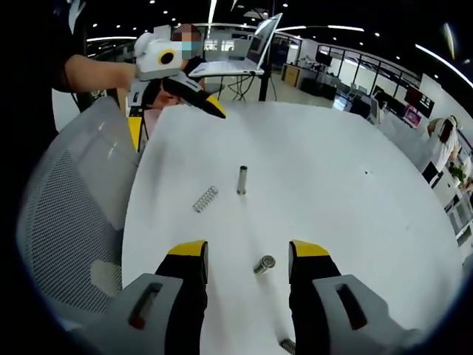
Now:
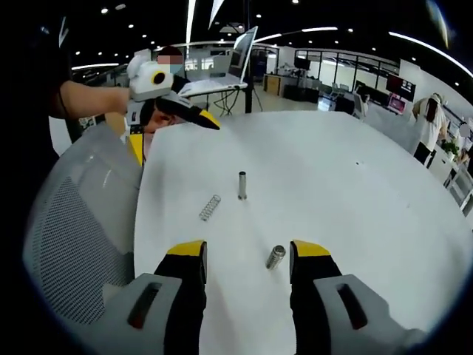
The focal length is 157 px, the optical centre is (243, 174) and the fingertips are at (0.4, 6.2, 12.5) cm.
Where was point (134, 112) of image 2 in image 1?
[137, 92]
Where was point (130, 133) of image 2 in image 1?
[129, 115]
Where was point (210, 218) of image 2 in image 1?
[204, 210]
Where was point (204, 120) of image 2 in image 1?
[210, 106]
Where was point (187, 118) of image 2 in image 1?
[193, 102]
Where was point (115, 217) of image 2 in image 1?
[113, 193]
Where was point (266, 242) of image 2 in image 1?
[258, 245]
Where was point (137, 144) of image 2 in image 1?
[135, 127]
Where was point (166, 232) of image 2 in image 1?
[159, 218]
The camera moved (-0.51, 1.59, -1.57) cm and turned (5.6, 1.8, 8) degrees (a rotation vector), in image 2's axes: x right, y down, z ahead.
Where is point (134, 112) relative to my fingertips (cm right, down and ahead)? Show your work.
In image 1: (137, 92)
Lens distortion: too large to triangulate
Estimated depth ≈ 19.6 cm
Right of the camera ≈ -17.6 cm
Down from the camera ≈ -10.1 cm
From the fingertips = (right, down, depth) - fingertips = (-17.6, -10.1, 19.6) - (0.4, 6.2, 12.5) = (-18.0, -16.3, 7.1) cm
If I closed now, would that point be between the fingertips? no
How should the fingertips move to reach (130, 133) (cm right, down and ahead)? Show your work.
In image 1: (129, 115)
Lens distortion: too large to triangulate
Estimated depth ≈ 18.8 cm
Right of the camera ≈ -17.2 cm
Down from the camera ≈ -6.3 cm
From the fingertips = (right, down, depth) - fingertips = (-17.2, -6.3, 18.8) - (0.4, 6.2, 12.5) = (-17.6, -12.5, 6.3) cm
If I closed now, would that point be between the fingertips? no
